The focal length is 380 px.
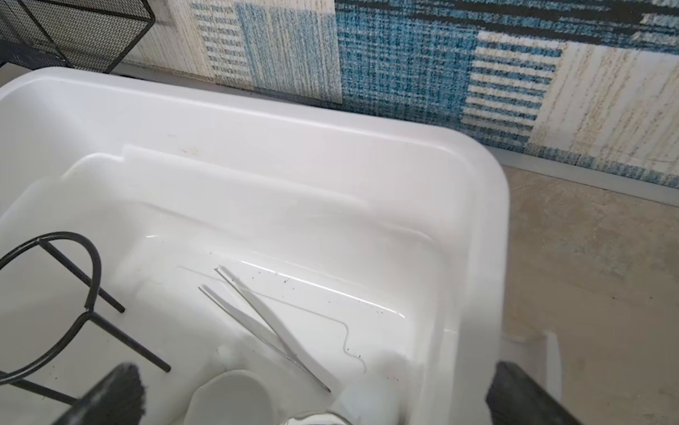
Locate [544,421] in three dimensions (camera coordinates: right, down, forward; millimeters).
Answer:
(40, 38, 81)

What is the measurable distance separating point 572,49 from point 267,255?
307 mm

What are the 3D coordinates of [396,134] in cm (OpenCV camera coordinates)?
(2.7, -3.6, 18.5)

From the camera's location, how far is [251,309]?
0.327 metres

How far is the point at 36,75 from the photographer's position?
0.810 ft

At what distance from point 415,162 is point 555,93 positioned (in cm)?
24.5

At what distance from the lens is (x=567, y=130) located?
1.243 ft

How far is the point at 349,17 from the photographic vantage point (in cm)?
37.4

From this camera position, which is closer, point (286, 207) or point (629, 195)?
point (286, 207)

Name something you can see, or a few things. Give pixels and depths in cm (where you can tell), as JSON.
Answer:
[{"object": "thin tweezers", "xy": [268, 331], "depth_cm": 31.6}, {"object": "black ring tripod", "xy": [27, 308]}, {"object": "white dish", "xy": [227, 424], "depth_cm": 26.4}]

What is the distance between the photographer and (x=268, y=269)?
13.53 inches

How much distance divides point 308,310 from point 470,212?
19.1 cm

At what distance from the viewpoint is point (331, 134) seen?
0.644 feet

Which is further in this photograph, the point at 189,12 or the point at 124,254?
the point at 189,12

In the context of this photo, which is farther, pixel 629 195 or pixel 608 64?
pixel 629 195

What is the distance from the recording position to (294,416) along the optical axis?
0.277m

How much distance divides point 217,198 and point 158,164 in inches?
1.98

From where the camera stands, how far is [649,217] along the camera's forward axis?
0.342 metres
